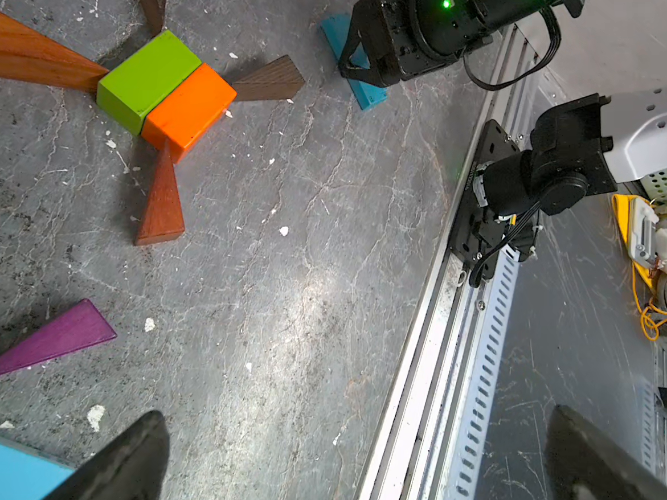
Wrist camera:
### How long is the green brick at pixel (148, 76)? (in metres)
It comes to about 0.065 m.

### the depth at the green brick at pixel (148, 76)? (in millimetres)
Somewhere near 244 mm.

